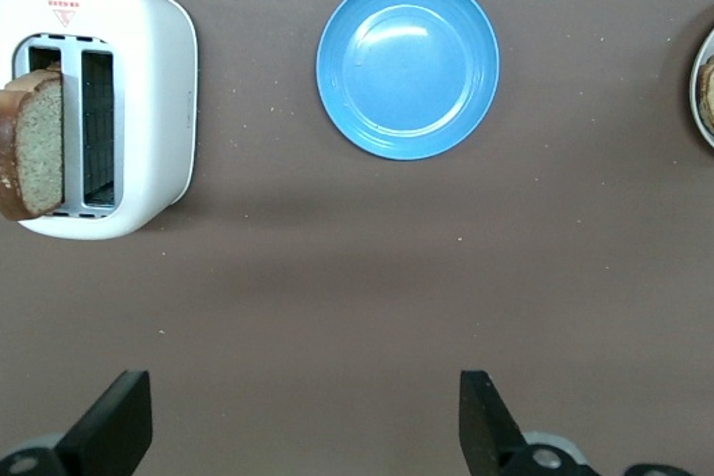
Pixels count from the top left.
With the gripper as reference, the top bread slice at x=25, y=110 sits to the left.
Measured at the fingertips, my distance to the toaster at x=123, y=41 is 35 cm.
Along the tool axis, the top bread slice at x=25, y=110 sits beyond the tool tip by 21 cm.
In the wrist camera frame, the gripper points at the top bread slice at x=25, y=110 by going up.
